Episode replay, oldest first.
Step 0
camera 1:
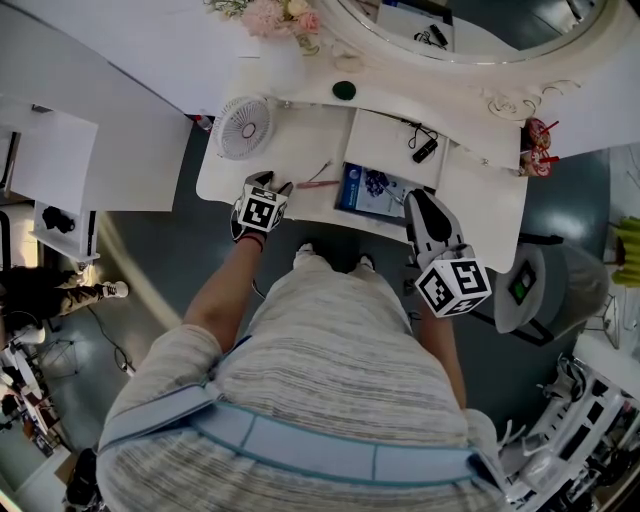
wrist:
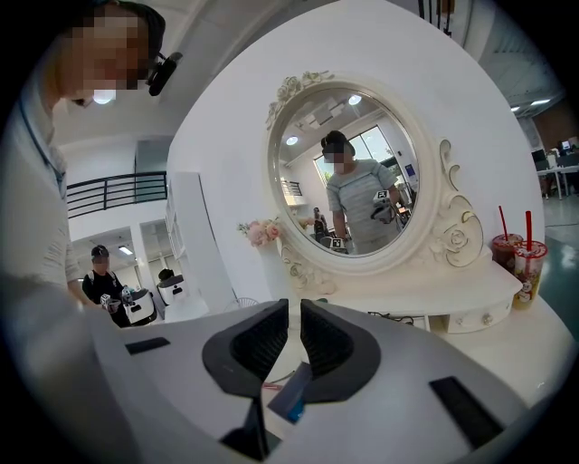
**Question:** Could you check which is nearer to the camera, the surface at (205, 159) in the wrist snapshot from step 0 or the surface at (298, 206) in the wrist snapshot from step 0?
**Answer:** surface at (298, 206) in the wrist snapshot from step 0

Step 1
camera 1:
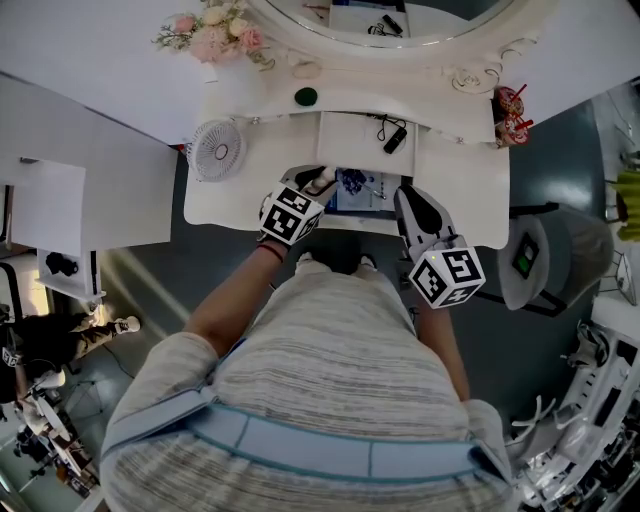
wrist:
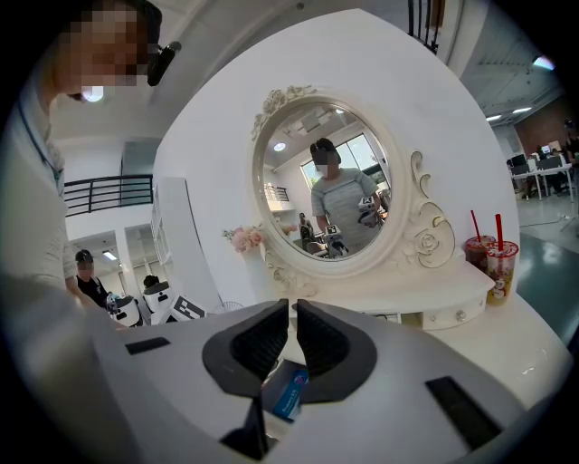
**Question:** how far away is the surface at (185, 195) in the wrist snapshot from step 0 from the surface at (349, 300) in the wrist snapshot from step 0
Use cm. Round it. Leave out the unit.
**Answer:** 133

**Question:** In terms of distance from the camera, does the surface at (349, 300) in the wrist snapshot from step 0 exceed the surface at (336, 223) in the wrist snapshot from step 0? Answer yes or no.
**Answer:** No.

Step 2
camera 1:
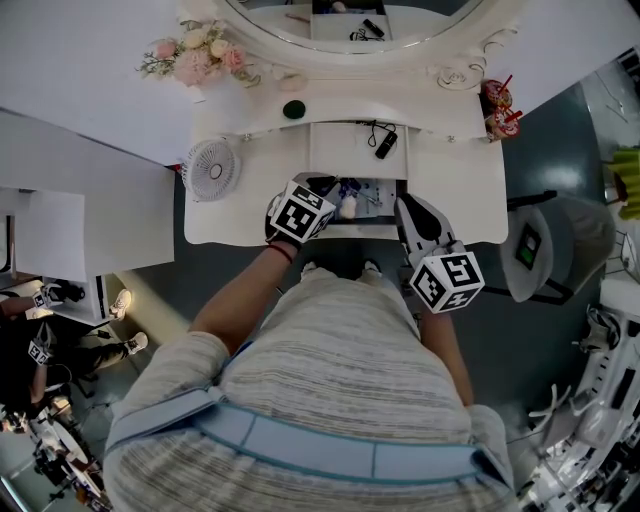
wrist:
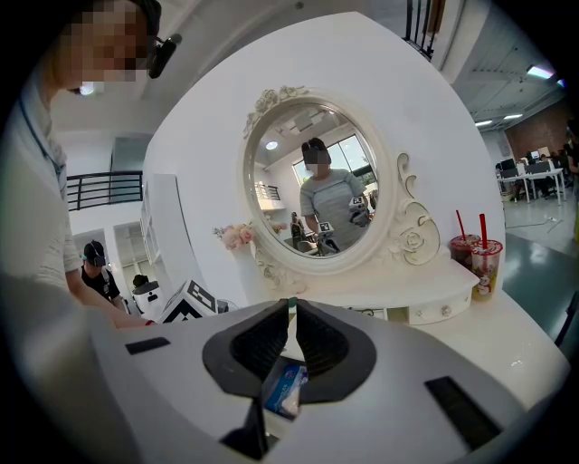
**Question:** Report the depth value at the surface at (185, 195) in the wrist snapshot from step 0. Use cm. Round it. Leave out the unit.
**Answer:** 97

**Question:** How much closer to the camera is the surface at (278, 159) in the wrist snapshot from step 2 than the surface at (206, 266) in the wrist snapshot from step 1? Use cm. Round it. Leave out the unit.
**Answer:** 52

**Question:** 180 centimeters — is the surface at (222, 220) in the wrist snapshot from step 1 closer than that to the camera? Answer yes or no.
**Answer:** Yes.

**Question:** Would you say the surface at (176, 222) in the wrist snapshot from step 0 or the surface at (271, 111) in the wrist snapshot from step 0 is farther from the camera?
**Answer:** surface at (176, 222) in the wrist snapshot from step 0

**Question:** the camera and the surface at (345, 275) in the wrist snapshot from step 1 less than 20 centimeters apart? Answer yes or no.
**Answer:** No.

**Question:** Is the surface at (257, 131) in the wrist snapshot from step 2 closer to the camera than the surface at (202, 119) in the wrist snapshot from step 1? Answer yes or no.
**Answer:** Yes.

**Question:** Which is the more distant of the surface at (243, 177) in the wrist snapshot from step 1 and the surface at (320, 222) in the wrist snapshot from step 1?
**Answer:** surface at (243, 177) in the wrist snapshot from step 1

